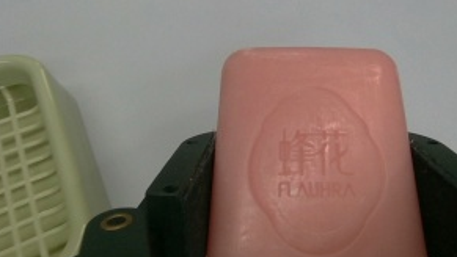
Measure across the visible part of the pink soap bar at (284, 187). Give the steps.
Physical size ≈ 4.4 cm
Opposite edges: (214, 187), (413, 187)
Size in the image = 413 − 214 = 199 px
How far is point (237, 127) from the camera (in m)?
0.08
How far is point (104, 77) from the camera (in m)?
0.21
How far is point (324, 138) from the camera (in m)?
0.07
